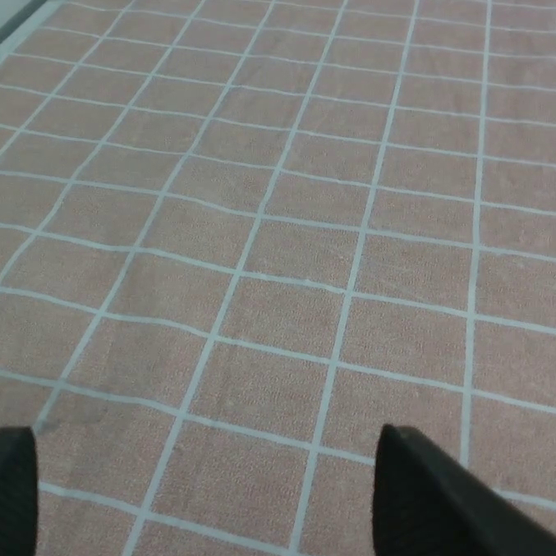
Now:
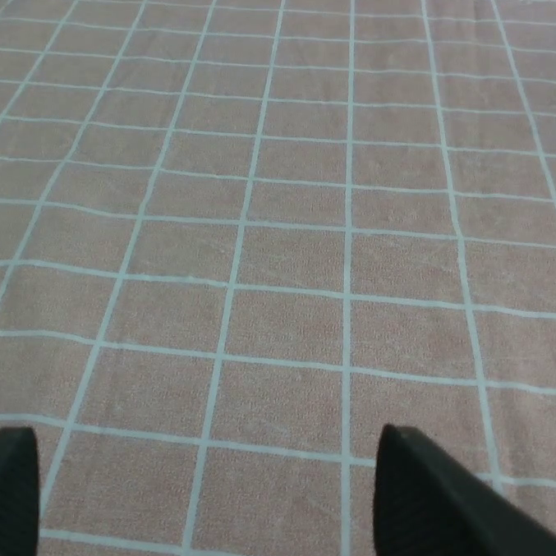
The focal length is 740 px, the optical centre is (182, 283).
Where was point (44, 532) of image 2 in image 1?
[151, 517]
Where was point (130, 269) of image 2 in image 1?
[247, 267]
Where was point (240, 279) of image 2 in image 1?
[358, 287]
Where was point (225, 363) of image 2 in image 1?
[339, 370]
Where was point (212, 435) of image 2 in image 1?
[323, 442]
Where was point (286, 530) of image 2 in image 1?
hidden
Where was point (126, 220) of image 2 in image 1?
[245, 218]
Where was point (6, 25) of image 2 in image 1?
[136, 16]
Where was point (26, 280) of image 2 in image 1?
[146, 268]
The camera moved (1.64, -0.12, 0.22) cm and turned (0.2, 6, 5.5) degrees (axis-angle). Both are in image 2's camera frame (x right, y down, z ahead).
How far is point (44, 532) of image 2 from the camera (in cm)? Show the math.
Match in image 1: (151, 517)
Lens distortion: small
With the camera's turn undone = (151, 517) rotated by (-0.2, -6, -5.5) degrees = (96, 527)
Shift in x = 96 - 44 = 52 px
Pixels from centre = 96 - 182 = -86 px
Depth = (focal length * move right - pixels from centre * move ahead) / shift = (740 * 1.64 - (-86) * 0.22) / 52 = (1213.6 - (-18.92)) / 52 = 1232.52 / 52 = 23.7 cm
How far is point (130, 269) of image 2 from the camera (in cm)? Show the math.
Match in image 1: (247, 267)
Lens distortion: small
With the camera's turn undone = (247, 267) rotated by (-0.2, -6, -5.5) degrees = (168, 267)
Shift in x = 168 - 130 = 38 px
Pixels from centre = 168 - 182 = -14 px
Depth = (focal length * move right - pixels from centre * move ahead) / shift = (740 * 1.64 - (-14) * 0.22) / 38 = (1213.6 - (-3.08)) / 38 = 1216.68 / 38 = 32.0 cm
